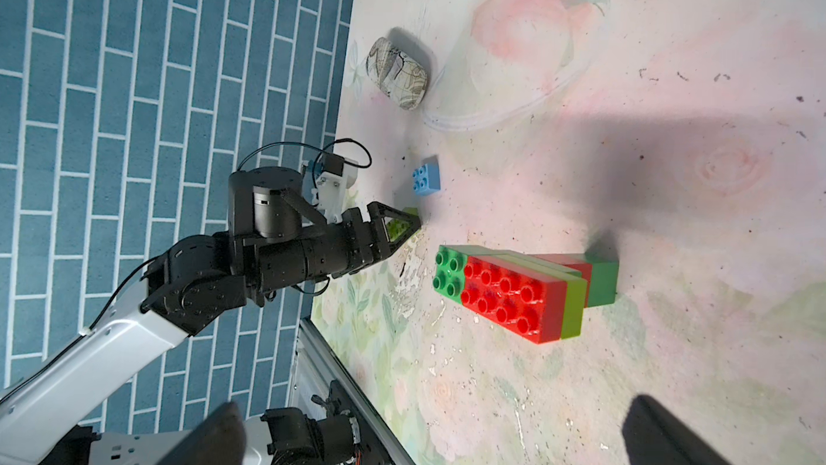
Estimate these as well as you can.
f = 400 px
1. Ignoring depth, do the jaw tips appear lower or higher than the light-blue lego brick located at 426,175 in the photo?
Lower.
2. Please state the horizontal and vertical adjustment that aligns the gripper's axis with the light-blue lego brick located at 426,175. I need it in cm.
Left 0.3 cm and down 12.7 cm.
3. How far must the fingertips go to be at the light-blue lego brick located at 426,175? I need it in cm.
42.1 cm.
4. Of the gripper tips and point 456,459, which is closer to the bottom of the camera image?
Point 456,459.
